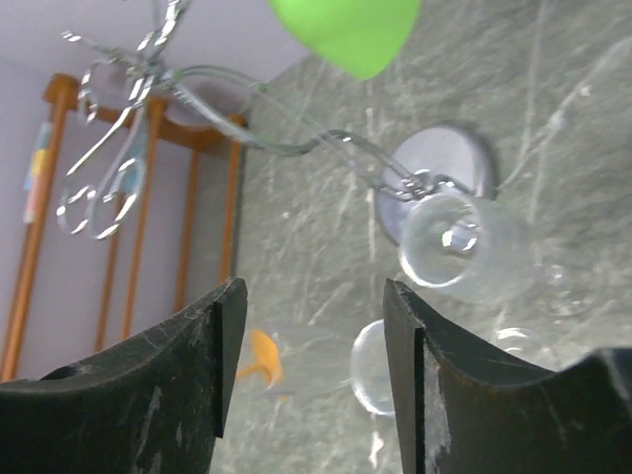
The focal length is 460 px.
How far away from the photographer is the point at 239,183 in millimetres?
830

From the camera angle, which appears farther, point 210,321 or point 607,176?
point 607,176

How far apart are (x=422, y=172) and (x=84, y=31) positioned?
0.603 meters

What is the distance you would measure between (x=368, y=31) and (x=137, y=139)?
0.624 metres

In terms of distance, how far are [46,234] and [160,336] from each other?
0.818 meters

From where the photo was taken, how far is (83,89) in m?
0.870

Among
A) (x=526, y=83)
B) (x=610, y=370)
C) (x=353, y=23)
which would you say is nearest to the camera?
(x=610, y=370)

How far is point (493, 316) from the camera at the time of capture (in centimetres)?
41.9

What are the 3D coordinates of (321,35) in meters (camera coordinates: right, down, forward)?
(0.004, -0.140, 0.313)

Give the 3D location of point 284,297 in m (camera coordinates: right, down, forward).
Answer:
(-0.046, 0.089, 0.673)

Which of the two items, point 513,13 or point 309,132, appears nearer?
point 513,13

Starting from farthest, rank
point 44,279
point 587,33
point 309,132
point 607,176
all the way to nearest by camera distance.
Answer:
1. point 44,279
2. point 309,132
3. point 587,33
4. point 607,176

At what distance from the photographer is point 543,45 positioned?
1.406ft

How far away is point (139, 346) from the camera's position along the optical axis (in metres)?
0.093

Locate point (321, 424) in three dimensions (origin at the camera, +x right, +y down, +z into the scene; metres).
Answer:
(0.007, 0.232, 0.567)

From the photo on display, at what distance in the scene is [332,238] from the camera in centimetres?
61.4

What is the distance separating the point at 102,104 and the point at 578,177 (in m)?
0.791

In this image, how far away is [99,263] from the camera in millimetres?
839

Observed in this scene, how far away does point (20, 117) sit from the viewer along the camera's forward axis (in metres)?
0.802

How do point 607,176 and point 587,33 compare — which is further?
point 587,33

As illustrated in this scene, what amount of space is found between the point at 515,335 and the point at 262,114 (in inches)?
23.29

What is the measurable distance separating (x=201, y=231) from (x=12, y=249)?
310mm

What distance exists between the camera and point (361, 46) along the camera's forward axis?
31.9cm
